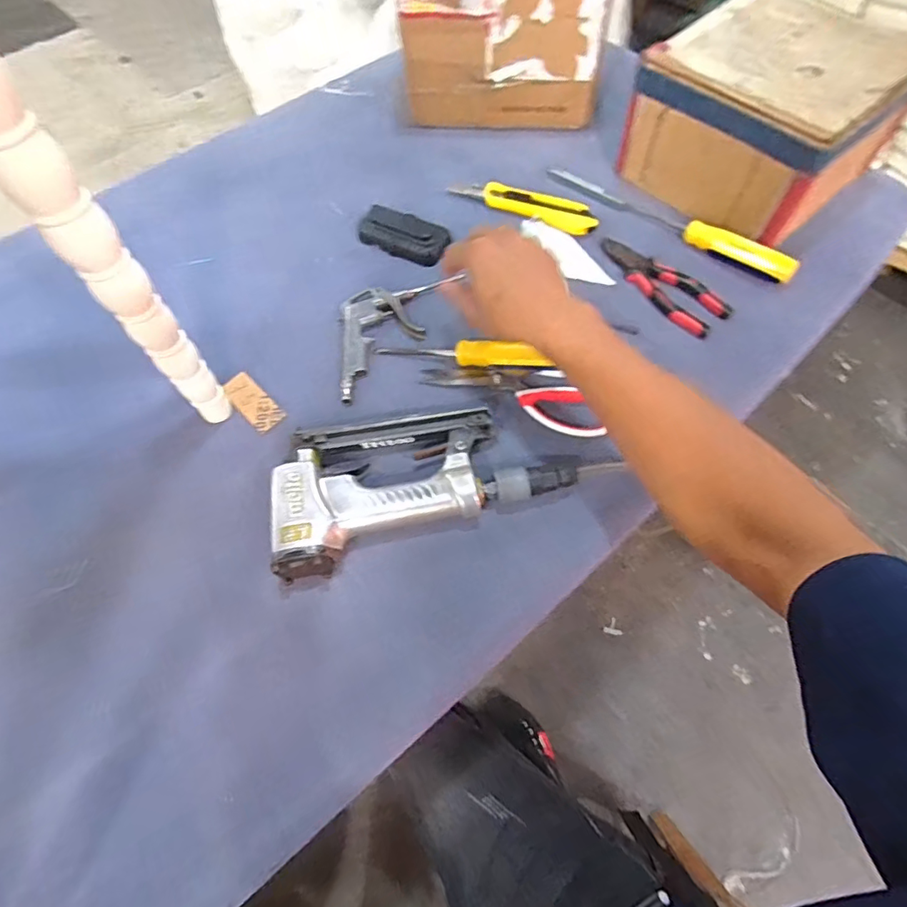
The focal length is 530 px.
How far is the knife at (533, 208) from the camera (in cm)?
61.7
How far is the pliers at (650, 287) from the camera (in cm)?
56.3
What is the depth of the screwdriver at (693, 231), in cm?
58.4
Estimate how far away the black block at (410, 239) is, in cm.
59.8
